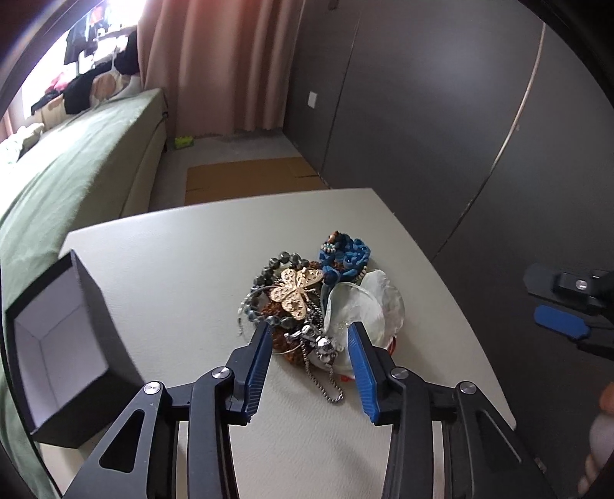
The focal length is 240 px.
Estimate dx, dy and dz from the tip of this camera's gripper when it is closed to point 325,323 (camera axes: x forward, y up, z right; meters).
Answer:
(0.026, -0.003, 0.012)

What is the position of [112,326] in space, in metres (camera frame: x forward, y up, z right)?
(0.138, -0.049, -0.160)

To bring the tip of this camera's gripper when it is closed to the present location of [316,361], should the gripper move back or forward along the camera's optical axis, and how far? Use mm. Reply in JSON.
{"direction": "forward", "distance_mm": 19}

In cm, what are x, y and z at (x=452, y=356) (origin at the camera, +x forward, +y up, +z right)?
(17.6, -8.1, 13.1)

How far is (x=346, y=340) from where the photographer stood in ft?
0.498

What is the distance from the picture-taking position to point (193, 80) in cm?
91.9

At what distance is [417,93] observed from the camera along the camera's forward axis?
491mm

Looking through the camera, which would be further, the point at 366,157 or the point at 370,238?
the point at 366,157

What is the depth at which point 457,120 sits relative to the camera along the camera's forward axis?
417 mm

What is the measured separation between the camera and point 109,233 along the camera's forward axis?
0.199 m

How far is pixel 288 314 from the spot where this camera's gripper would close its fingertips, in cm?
3.6

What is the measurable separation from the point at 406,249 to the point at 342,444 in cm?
20.7

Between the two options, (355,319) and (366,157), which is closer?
(355,319)

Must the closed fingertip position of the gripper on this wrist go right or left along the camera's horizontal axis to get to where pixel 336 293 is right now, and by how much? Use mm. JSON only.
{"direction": "right", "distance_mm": 20}

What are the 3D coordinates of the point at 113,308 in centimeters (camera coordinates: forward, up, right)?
(15.2, -3.7, -17.1)

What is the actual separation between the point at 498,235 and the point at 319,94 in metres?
1.035

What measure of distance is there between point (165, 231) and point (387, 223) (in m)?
0.256

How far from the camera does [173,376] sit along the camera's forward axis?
0.135 metres

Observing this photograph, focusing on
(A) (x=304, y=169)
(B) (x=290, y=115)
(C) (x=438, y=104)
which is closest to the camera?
(C) (x=438, y=104)

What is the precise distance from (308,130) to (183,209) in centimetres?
114.6

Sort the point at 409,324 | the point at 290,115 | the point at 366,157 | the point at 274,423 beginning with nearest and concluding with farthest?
the point at 274,423 < the point at 409,324 < the point at 366,157 < the point at 290,115

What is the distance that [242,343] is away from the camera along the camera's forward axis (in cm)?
16.3

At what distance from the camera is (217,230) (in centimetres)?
22.8

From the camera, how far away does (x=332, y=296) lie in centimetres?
16.5

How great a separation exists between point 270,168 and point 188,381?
1190mm

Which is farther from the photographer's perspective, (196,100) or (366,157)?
(196,100)

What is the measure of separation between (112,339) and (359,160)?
912mm
